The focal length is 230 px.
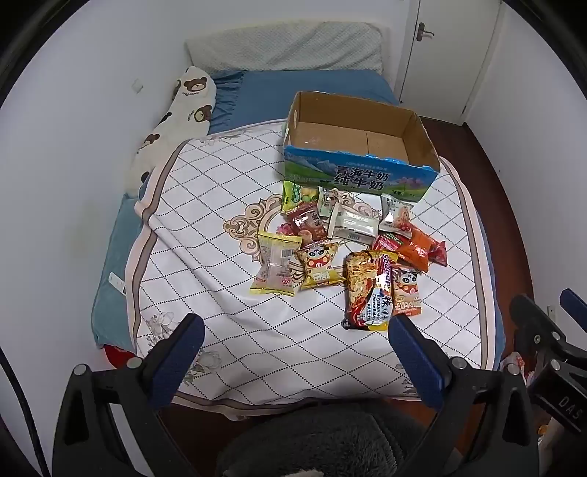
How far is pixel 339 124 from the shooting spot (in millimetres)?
578

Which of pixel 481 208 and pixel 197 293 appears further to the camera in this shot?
pixel 481 208

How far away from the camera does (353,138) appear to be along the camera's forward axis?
1.870 feet

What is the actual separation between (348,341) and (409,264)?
219 millimetres

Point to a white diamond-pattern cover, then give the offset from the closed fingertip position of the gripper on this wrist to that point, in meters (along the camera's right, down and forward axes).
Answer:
(206, 220), offset (-0.204, -0.099, 0.353)

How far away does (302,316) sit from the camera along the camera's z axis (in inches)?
17.79

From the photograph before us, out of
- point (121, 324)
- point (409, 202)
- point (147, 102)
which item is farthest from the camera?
point (147, 102)

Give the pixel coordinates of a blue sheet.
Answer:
(293,91)

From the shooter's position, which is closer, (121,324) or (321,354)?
(321,354)

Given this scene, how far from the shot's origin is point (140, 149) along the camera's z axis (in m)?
0.928

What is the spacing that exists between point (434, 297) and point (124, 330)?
3.568ft

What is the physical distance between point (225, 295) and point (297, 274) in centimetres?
15.7

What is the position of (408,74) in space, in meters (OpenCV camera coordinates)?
(0.967, -1.492, 1.312)

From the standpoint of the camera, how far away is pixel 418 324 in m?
0.416

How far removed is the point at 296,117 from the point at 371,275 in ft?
1.513

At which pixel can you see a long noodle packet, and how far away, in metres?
(367,290), 0.431 metres

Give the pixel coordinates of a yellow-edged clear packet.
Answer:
(276, 264)

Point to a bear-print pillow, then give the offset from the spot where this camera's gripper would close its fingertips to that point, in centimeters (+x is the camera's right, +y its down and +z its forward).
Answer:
(183, 110), offset (-69.7, -89.5, 95.1)

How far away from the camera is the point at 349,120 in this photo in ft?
1.835

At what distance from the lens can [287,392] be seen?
0.363m

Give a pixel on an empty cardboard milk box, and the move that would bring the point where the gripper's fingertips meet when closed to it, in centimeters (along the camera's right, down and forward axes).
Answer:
(361, 176), offset (14.2, -19.0, 32.3)

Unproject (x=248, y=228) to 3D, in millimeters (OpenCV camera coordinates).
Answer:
(-104, -44, 486)

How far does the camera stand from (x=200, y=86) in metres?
1.121
